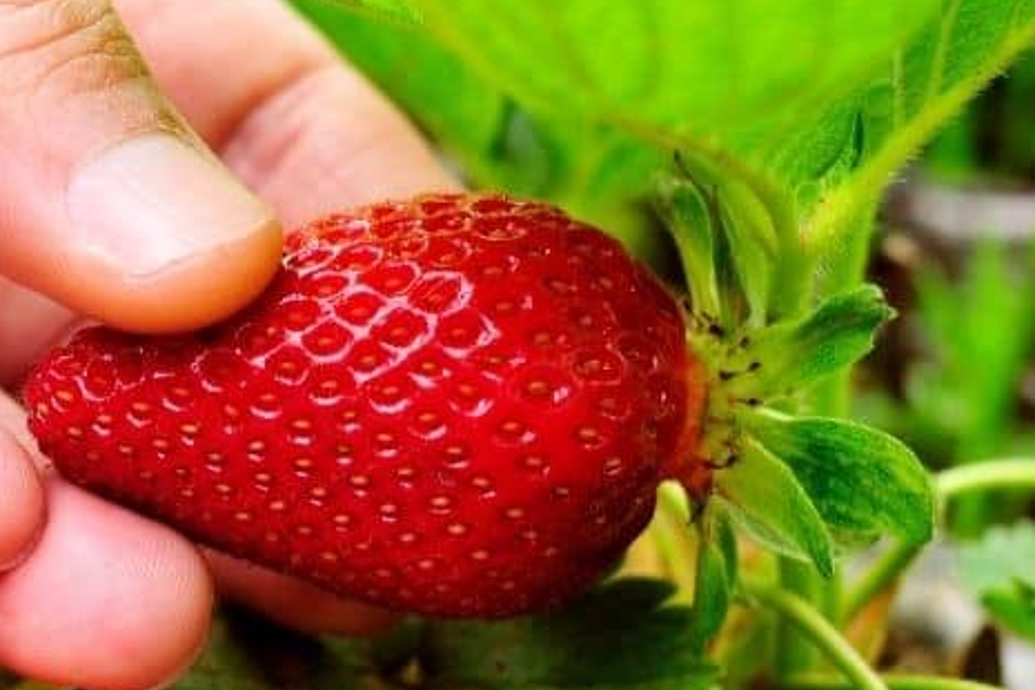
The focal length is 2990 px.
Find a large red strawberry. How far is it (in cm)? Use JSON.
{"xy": [399, 410], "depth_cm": 23.0}
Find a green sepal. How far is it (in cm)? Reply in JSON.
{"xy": [853, 475], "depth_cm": 23.2}
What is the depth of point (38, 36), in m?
0.241
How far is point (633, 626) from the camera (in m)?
0.258
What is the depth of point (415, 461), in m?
0.231
